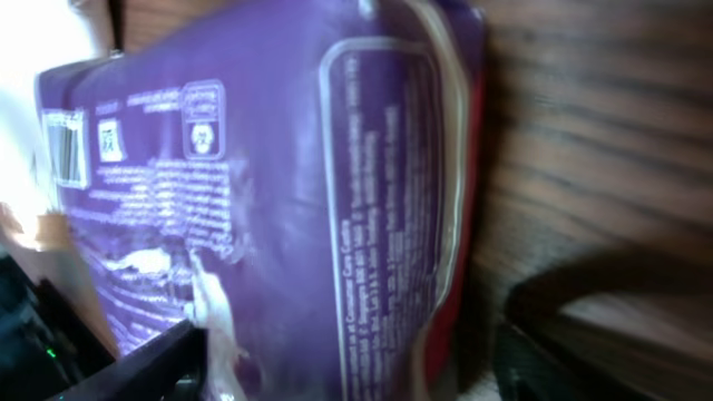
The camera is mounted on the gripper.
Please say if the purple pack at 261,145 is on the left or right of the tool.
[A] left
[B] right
[A]
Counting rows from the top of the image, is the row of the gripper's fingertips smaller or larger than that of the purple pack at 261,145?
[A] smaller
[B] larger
[B]
